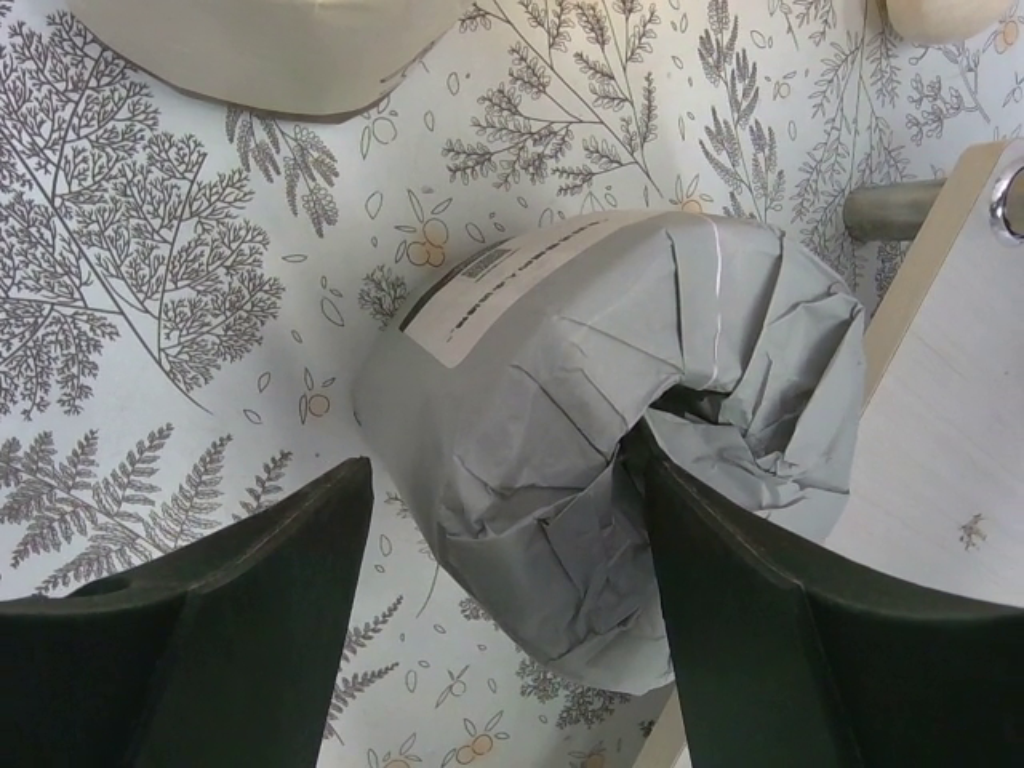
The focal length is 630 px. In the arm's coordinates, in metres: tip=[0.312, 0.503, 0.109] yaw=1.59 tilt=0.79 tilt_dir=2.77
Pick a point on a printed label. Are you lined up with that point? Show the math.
Printed label: at (477, 292)
Spot straight below the gripper: (506, 471)
Error right in the picture ≈ -0.004 m
Error up in the picture ≈ 0.042 m
Picture right, in the arm's axes = (cos(yaw), sin(yaw)) = (cos(1.59), sin(1.59)) = (-0.019, 1.000)
Picture up, in the arm's axes = (-sin(yaw), cos(yaw)) = (-1.000, -0.019)
Move = error right × picture right + error up × picture up = -0.004 × (-0.019, 1.000) + 0.042 × (-1.000, -0.019) = (-0.042, -0.005) m
Target = tip + move = (0.312, 0.503) + (-0.042, -0.005) = (0.270, 0.498) m
Distance to move = √((-0.042)² + (-0.005)²) = 0.042 m
Lined up (within 0.02 m)? 0.042 ≥ 0.02, so no
